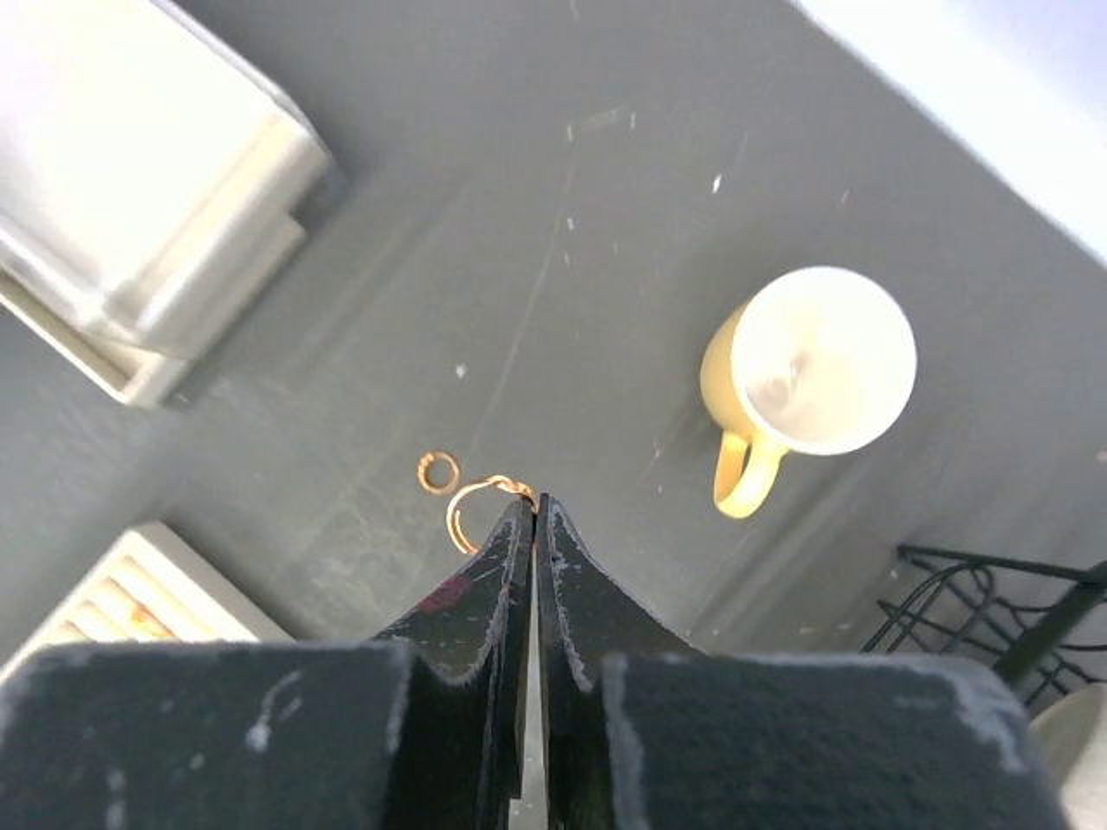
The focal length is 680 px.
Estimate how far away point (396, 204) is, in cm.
39.4
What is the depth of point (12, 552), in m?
0.38
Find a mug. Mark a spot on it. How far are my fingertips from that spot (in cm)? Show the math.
Where the fingertips would meet: pixel (536, 512), depth ≈ 14.9 cm
Mug: pixel (808, 367), depth ≈ 36.9 cm
Forward = object depth - fingertip depth = 36.9 - 14.9 = 22.0 cm
Right of the fingertips ≈ 14.3 cm
Down from the fingertips ≈ -4.9 cm
Distance = sqrt(forward^2 + right^2 + down^2) = sqrt(22.0^2 + 14.3^2 + (-4.9)^2) = 26.7 cm
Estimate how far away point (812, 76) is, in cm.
40.4
